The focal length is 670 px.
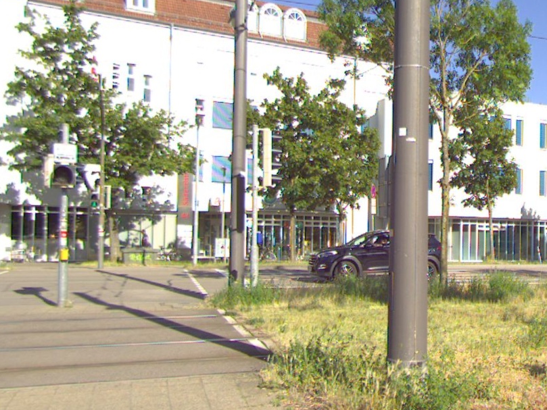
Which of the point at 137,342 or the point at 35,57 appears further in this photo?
the point at 35,57

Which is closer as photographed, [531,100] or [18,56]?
[18,56]

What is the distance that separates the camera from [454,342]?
771 cm

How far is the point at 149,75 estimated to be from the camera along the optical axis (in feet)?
140

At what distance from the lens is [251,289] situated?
520 inches

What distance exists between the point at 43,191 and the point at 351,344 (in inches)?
1417

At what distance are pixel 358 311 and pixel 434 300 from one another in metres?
2.61

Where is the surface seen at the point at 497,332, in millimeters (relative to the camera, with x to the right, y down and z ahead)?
(2746, 1514, 7821)

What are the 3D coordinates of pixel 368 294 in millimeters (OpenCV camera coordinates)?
(1933, 1752, 13514)

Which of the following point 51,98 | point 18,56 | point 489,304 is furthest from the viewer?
point 18,56

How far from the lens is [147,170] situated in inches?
1377

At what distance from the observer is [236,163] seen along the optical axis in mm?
14906

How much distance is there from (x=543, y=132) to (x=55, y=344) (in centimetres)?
4311

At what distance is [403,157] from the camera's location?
17.3 feet

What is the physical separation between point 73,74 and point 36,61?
6.20 meters

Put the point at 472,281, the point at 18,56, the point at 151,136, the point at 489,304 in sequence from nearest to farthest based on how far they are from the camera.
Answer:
the point at 489,304 < the point at 472,281 < the point at 151,136 < the point at 18,56

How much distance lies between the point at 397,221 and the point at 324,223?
40790 mm

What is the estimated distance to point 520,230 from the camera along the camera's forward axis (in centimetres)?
4464

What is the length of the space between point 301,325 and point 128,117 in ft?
79.8

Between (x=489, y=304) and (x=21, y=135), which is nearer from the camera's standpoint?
(x=489, y=304)

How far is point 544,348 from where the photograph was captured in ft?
23.4

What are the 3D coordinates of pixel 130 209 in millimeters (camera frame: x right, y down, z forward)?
(-8035, 326, 41907)

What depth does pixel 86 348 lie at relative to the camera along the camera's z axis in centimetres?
830
